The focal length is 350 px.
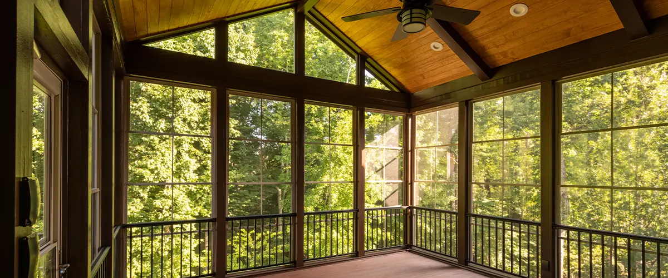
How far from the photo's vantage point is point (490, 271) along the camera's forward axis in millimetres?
4859

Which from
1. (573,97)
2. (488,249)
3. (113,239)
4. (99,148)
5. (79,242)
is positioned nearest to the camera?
(79,242)

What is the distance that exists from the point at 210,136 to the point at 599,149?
4.55 m

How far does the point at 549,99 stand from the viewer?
4.20 meters

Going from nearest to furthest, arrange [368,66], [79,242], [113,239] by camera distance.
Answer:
[79,242]
[113,239]
[368,66]

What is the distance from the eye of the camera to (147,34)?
416 centimetres

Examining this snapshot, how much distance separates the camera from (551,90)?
4184 mm

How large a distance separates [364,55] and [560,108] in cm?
298

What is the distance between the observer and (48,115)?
1724mm

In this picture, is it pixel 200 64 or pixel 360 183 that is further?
pixel 360 183

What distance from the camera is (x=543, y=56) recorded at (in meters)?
4.29

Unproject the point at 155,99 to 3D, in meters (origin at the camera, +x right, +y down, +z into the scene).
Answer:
(-2.18, -0.49, 4.29)

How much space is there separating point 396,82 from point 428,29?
155cm

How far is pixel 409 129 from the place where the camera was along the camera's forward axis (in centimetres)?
637

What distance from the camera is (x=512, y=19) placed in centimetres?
405

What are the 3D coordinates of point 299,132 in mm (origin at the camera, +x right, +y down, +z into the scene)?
(-507, -95, 5203)

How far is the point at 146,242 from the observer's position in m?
4.39

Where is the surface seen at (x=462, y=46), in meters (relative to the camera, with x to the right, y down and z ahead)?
(1.70, -1.21, 4.63)

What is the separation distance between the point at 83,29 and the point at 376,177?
15.7ft

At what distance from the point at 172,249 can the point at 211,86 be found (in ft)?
6.89

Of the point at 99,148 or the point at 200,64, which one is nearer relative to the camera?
the point at 99,148

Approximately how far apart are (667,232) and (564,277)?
1.20 meters

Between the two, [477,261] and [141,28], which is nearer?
[141,28]
